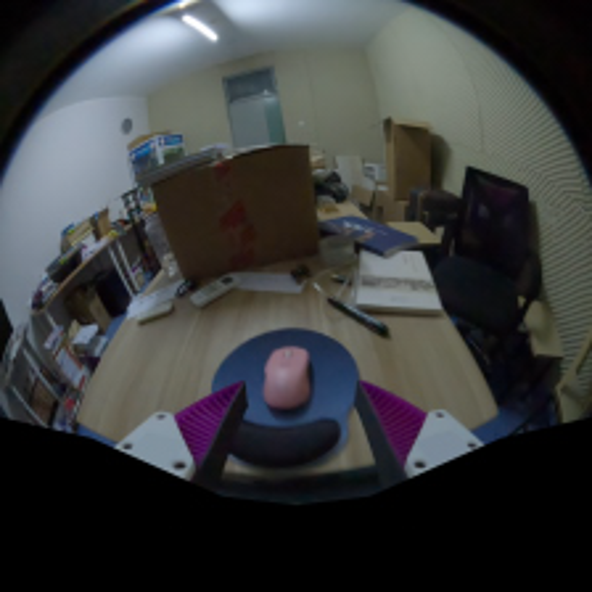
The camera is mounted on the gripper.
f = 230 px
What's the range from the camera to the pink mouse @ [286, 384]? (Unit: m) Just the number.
0.287
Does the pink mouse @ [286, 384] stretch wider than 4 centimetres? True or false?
True
